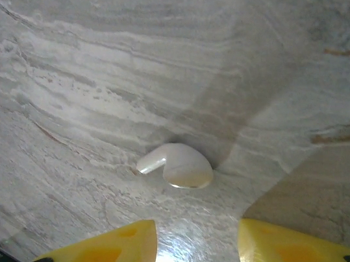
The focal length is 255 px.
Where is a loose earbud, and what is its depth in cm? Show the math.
Location: (176, 165)
Edge pixels: (169, 183), (185, 145)
Apparent size = √((185 − 169)² + (183 − 145)²) = 41 px
Physical size ≈ 1.4 cm
Distance from the camera = focal length × physical size / apparent size = 255 × 1.4 / 41 = 8.7 cm
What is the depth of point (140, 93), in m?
0.09
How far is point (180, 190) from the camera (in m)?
0.10
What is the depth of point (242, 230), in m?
0.08
